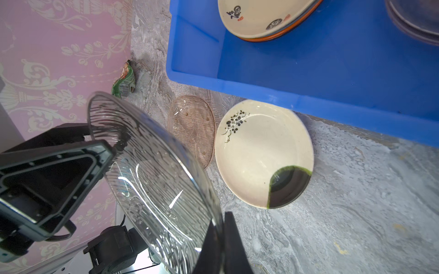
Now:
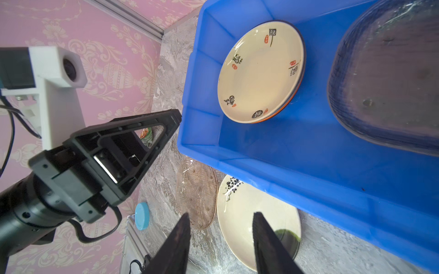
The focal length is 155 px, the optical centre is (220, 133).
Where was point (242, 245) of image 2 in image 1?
[243, 185]
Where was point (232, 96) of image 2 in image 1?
[238, 7]
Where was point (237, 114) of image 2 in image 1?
[244, 29]
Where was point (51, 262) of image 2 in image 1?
hidden
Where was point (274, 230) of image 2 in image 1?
[280, 167]
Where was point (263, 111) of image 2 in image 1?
[283, 19]
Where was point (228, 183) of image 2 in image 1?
[228, 122]
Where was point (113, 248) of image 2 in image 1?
[105, 197]
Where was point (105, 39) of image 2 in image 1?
out of view
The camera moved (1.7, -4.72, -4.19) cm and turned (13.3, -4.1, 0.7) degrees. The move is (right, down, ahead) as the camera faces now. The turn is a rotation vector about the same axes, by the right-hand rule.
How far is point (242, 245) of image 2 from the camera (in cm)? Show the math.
Same point in image 1: (243, 185)
Lens distortion: small, but non-square pixels can throw off triangulation
Depth by eye ≈ 26.8 cm
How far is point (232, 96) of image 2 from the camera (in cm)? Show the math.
Same point in image 1: (238, 7)
Lens distortion: small, but non-square pixels can throw off triangulation
Depth by eye ≈ 28.3 cm
